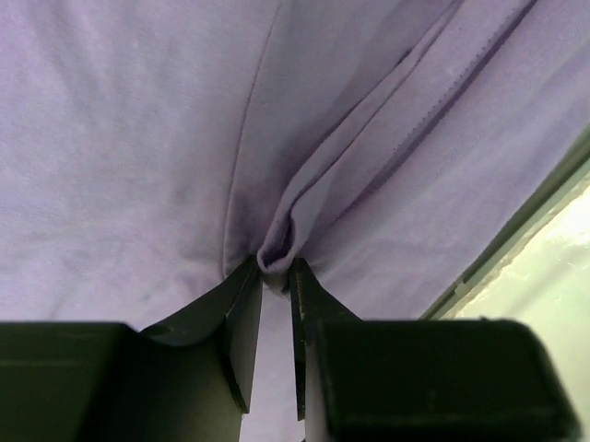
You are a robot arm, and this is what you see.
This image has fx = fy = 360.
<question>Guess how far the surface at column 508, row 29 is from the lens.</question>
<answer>approx. 122 millimetres</answer>
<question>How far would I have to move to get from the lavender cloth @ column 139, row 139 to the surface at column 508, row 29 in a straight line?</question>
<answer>approx. 130 millimetres</answer>
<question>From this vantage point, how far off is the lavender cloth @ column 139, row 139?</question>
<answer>approx. 119 millimetres</answer>
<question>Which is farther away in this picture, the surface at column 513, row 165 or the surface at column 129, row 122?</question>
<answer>the surface at column 513, row 165</answer>
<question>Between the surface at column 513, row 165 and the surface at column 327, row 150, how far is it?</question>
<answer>approx. 87 millimetres</answer>
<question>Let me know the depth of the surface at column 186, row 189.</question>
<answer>approx. 133 millimetres</answer>
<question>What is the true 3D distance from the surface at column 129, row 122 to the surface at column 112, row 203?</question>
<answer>approx. 31 millimetres</answer>
